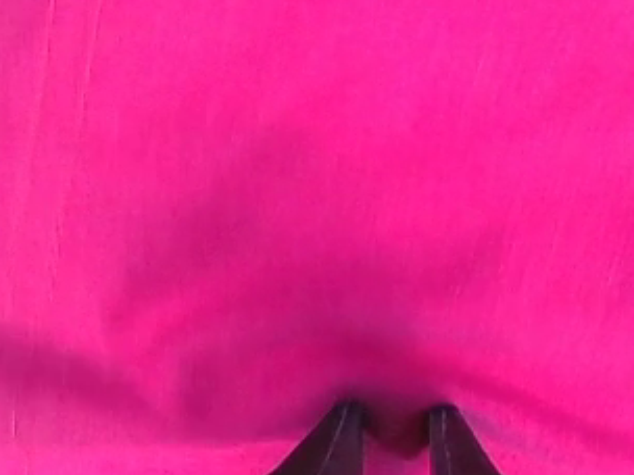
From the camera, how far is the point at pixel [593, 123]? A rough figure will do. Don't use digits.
one hundred twenty-six millimetres
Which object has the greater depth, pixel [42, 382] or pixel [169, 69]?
pixel [42, 382]
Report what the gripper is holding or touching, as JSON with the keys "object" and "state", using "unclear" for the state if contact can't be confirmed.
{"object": "pink fabric", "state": "unclear"}
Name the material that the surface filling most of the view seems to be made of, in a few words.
Thin woven fabric
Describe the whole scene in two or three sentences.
Bright pink fabric fills the whole view, with soft folds and shadows across it. Two dark gripper fingers reach in from the bottom edge, with their tips close to the fabric.
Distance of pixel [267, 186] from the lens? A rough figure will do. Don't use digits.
one hundred thirty-six millimetres
